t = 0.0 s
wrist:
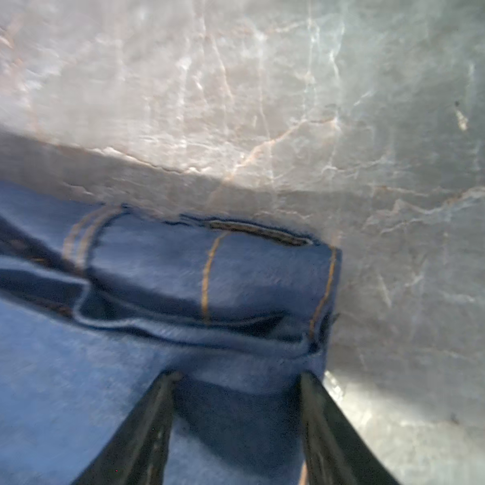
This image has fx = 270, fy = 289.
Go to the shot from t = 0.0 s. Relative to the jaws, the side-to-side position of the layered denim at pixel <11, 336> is 3.6 inches to the left.
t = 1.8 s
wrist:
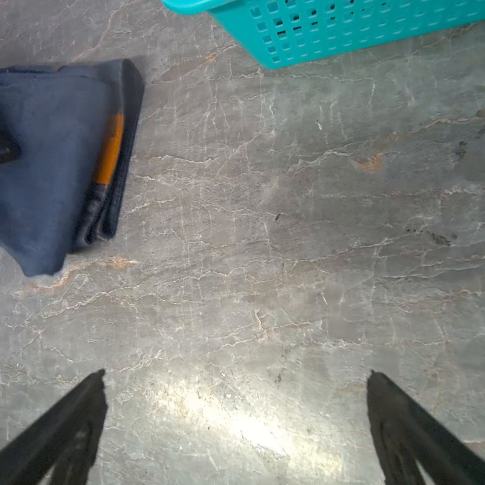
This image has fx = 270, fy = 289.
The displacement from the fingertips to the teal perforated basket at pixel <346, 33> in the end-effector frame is 3.2 inches to the right, 4.7 inches up and 6.4 inches forward.
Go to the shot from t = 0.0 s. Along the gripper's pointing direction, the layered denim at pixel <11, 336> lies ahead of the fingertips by 0.9 inches.
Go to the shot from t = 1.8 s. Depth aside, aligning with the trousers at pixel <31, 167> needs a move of 8.4 inches to the left and 0.6 inches up.
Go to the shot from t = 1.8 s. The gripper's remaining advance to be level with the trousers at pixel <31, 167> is 9.1 inches.
